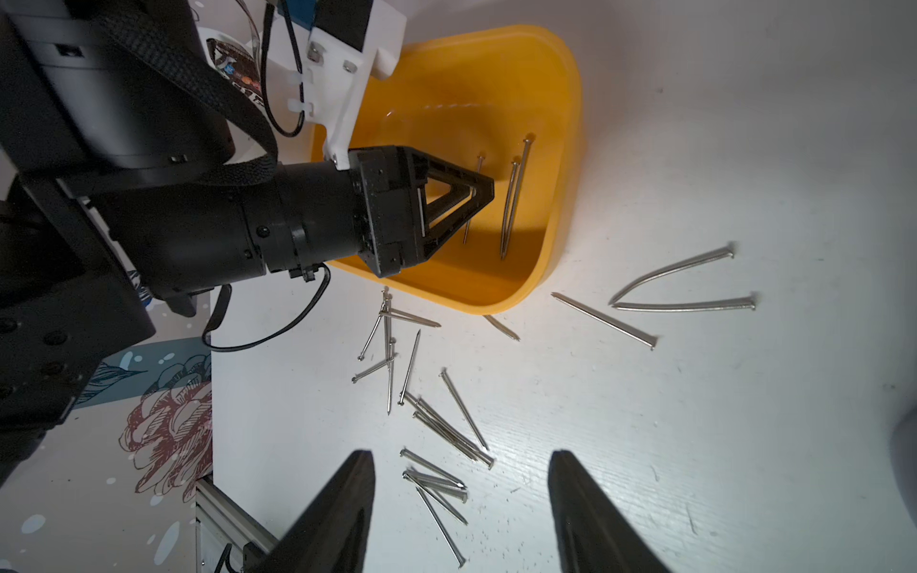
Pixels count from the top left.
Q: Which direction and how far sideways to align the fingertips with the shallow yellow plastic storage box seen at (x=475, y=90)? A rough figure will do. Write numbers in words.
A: one centimetre to the right
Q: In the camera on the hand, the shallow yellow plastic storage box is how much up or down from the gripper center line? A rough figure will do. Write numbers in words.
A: ten centimetres up
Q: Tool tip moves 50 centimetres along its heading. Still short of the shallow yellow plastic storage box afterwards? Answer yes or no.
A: no
